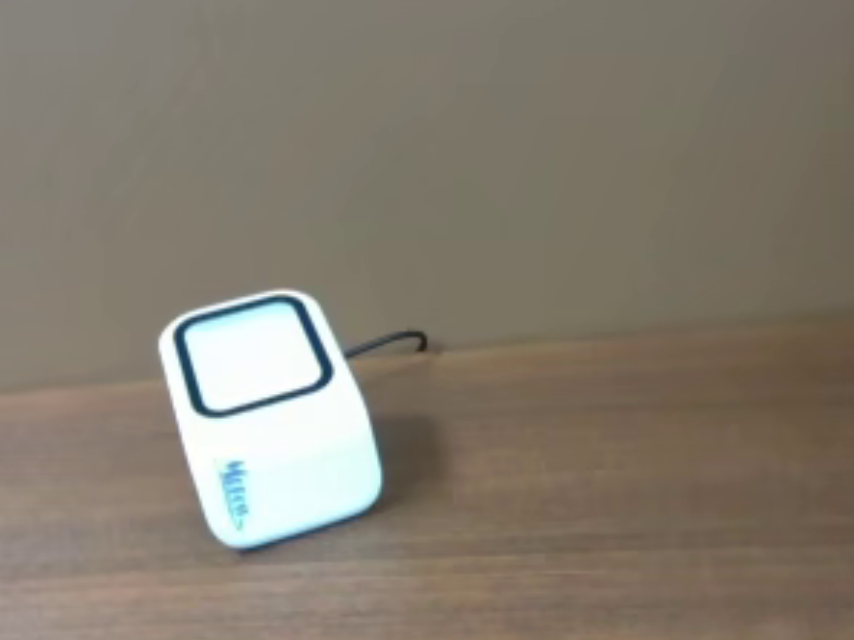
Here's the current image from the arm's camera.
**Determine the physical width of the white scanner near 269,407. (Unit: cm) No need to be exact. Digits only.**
9

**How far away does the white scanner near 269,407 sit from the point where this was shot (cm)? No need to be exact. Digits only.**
46

